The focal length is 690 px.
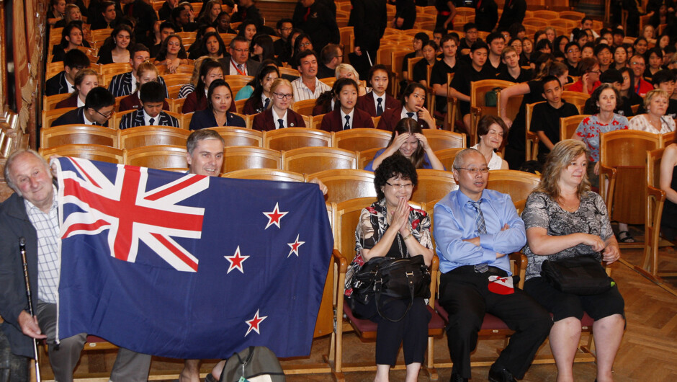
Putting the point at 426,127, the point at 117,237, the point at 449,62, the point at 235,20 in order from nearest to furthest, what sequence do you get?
the point at 117,237
the point at 426,127
the point at 449,62
the point at 235,20

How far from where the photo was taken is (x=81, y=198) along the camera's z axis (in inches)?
123

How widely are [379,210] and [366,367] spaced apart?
2.91ft

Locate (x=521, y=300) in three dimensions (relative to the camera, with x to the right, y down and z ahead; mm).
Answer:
(992, 591, 3719)

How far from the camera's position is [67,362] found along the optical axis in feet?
10.5

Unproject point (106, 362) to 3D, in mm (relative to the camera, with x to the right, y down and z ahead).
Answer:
(-1331, 980, 3938)

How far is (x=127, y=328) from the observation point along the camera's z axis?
10.5ft

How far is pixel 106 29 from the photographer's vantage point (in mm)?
10391

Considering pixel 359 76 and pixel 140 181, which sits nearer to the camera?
pixel 140 181

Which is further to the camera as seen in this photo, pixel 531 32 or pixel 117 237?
pixel 531 32

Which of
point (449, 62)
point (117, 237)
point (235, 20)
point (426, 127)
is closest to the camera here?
point (117, 237)

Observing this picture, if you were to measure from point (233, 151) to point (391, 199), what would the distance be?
159 centimetres

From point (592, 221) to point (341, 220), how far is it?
4.84 feet

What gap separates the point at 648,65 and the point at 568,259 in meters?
7.17

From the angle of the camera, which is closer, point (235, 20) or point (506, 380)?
point (506, 380)

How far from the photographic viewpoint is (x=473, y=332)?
3.56m

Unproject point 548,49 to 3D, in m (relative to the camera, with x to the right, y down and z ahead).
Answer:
(3.12, -2.10, 10.20)

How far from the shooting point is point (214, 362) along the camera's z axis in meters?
3.89

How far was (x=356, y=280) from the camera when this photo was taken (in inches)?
144

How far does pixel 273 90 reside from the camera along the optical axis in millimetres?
6055

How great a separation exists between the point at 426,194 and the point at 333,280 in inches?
44.6

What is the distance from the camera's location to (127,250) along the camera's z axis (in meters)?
3.19

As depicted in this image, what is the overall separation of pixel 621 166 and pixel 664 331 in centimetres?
175
